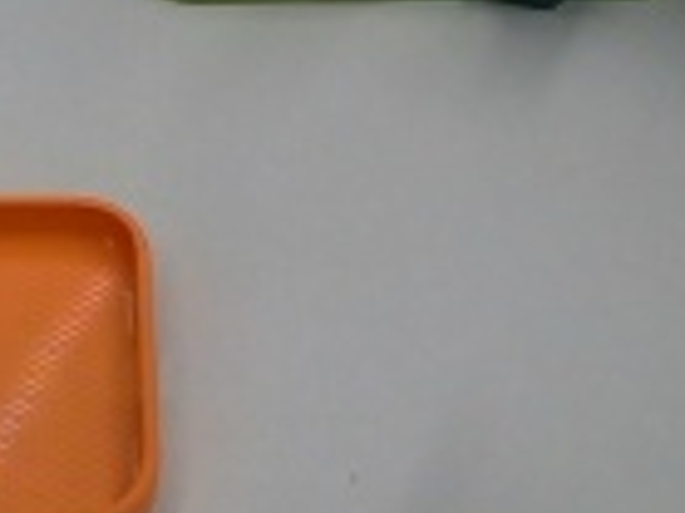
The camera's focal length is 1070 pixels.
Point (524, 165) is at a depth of 9.9 inches.
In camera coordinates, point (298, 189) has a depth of 9.3 inches.
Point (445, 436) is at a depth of 7.7 inches.
